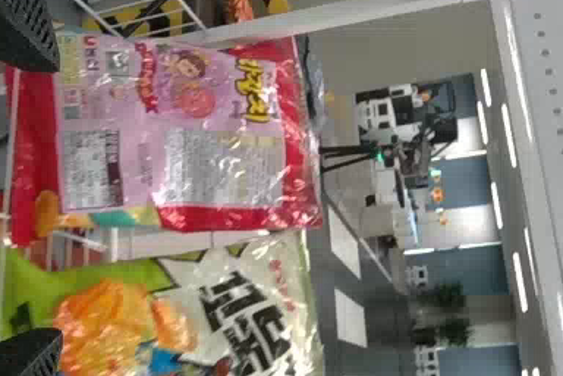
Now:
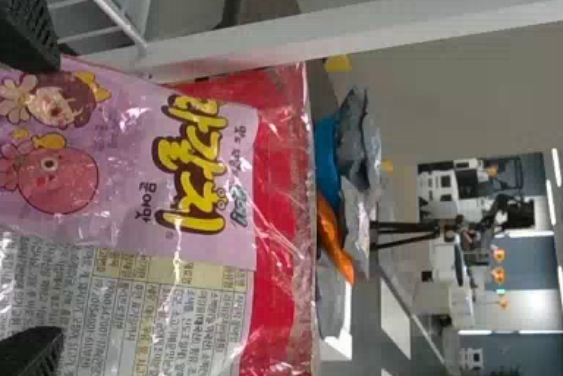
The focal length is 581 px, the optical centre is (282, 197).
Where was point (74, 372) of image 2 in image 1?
[211, 187]
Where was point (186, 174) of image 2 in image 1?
[251, 95]
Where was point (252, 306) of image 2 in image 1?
[285, 155]
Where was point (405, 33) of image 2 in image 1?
[345, 21]
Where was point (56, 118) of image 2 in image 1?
[191, 73]
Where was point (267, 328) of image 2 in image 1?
[292, 165]
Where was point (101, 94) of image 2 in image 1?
[207, 60]
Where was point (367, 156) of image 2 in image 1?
[312, 89]
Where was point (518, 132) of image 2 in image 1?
[441, 61]
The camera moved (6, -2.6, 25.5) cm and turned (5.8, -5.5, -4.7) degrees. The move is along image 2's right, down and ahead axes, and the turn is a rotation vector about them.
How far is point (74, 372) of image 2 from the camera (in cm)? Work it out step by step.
In image 1: (211, 187)
Lens distortion: small
Corrected for the turn = (211, 187) rotated by (-5.8, 5.5, 4.7) degrees = (266, 242)
Shift in x = 266 - 74 = 192 px
Pixels from centre = 266 - 282 = -16 px
Depth = (focal length * move right - pixels from centre * move ahead) / shift = (581 * 6 - (-16) * 25.5) / 192 = (3486 - (-408)) / 192 = 3894 / 192 = 20.3 cm
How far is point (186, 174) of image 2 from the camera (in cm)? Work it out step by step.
In image 1: (251, 95)
Lens distortion: small
Corrected for the turn = (251, 95) rotated by (-5.8, 5.5, 4.7) degrees = (313, 155)
Shift in x = 313 - 186 = 127 px
Pixels from centre = 313 - 282 = 31 px
Depth = (focal length * move right - pixels from centre * move ahead) / shift = (581 * 6 - 31 * 25.5) / 127 = (3486 - 790.5) / 127 = 2695.5 / 127 = 21.2 cm
